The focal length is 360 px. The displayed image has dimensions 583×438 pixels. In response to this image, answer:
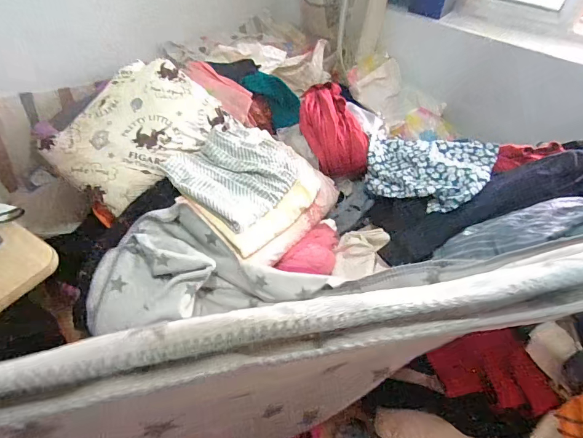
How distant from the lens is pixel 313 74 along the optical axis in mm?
1608

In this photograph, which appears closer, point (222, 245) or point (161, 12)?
point (222, 245)

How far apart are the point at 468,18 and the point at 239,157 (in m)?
1.57

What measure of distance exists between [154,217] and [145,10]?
4.538 feet

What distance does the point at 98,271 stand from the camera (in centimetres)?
86.7

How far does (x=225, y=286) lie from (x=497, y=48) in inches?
69.50

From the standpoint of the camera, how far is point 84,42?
1.36m

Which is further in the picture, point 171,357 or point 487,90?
point 487,90

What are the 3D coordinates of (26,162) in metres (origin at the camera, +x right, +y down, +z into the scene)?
(-0.946, -0.203, 1.280)

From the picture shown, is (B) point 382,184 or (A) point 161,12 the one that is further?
(A) point 161,12

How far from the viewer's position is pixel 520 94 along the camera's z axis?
178.5cm

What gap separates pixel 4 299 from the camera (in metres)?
0.73

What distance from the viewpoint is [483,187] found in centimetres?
92.5

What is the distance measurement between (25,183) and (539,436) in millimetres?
1626

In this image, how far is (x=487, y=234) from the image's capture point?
2.697 feet

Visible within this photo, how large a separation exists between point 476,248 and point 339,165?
50.8cm

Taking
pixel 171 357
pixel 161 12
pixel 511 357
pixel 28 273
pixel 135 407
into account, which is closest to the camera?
pixel 171 357

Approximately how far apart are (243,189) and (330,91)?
598mm

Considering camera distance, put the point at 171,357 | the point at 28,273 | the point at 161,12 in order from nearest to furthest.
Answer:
the point at 171,357, the point at 28,273, the point at 161,12

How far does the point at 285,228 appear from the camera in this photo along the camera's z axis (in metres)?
1.02

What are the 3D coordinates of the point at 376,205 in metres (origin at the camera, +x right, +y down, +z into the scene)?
(0.256, -0.042, 1.081)

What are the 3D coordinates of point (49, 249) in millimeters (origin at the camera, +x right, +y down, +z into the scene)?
(-554, 70, 822)

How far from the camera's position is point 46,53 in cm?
126.1
